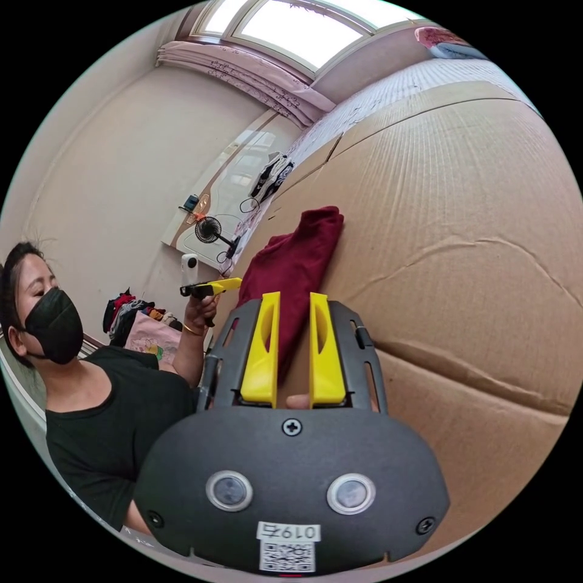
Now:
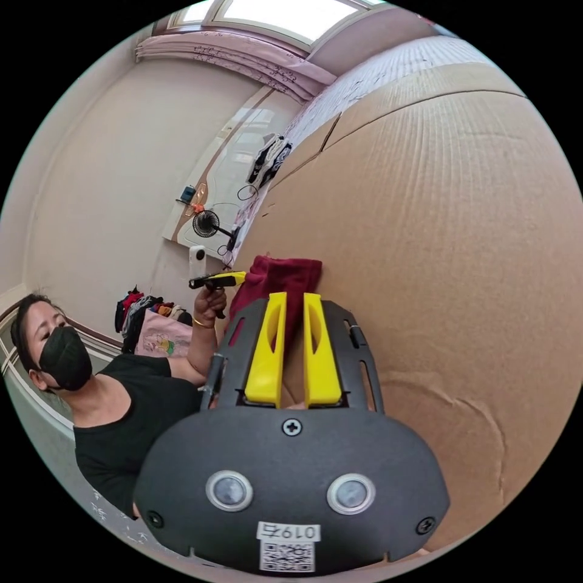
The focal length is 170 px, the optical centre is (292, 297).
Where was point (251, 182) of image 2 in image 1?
[253, 196]
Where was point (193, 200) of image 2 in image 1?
[196, 208]
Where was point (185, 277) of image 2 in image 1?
[178, 284]
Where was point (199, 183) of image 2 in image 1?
[203, 194]
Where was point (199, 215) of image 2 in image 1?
[202, 222]
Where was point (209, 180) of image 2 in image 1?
[212, 192]
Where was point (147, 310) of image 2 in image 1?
[138, 312]
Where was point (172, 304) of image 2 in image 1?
[164, 311]
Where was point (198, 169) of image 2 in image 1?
[203, 180]
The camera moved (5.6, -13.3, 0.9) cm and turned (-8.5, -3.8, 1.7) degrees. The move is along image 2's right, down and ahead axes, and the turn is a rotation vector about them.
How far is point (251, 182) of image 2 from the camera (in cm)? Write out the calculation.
Match in image 1: (253, 196)
Lens distortion: too large to triangulate
Depth by eye ≈ 132.4 cm
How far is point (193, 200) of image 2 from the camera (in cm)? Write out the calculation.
Match in image 1: (196, 208)
Lens distortion: too large to triangulate
Depth by eye ≈ 143.0 cm
